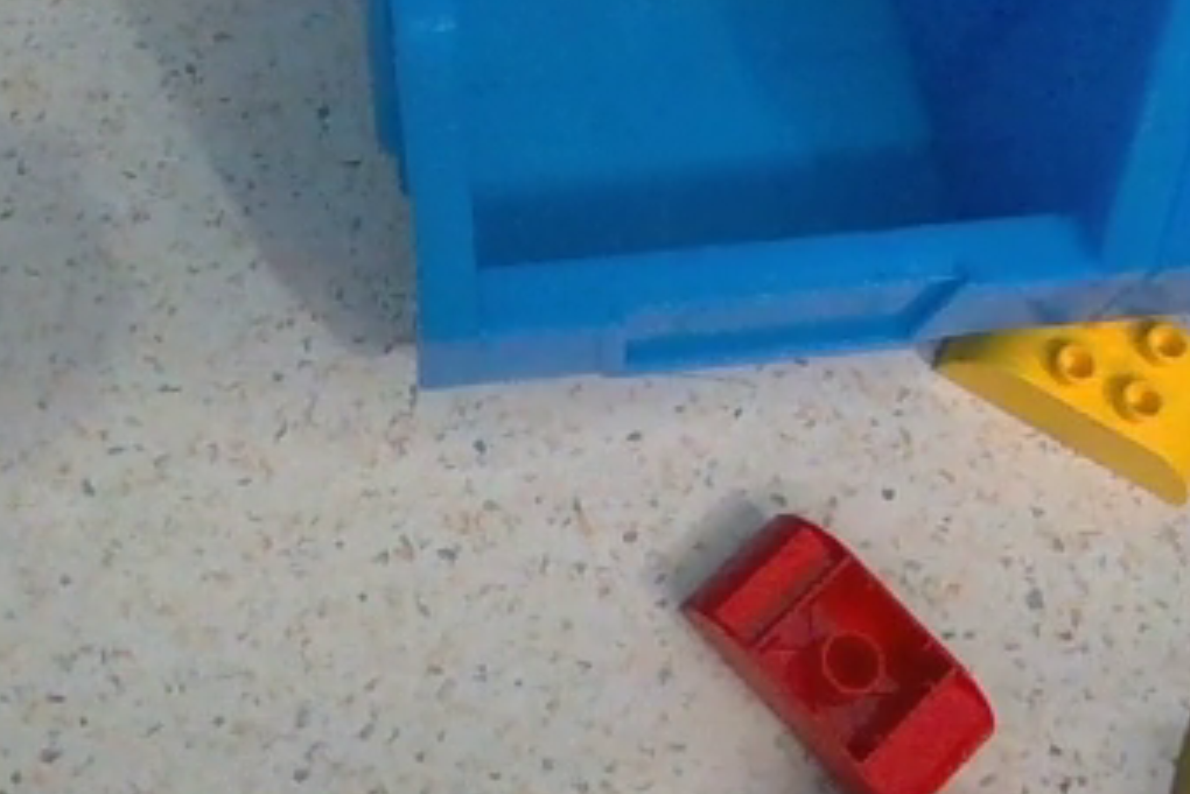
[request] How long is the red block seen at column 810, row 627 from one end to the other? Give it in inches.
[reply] ~2.4 in
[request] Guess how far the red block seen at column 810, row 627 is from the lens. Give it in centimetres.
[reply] ~28.9 cm
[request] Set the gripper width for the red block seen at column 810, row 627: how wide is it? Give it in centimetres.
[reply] ~3.4 cm
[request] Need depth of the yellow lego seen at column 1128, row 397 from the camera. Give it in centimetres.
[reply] ~30.5 cm
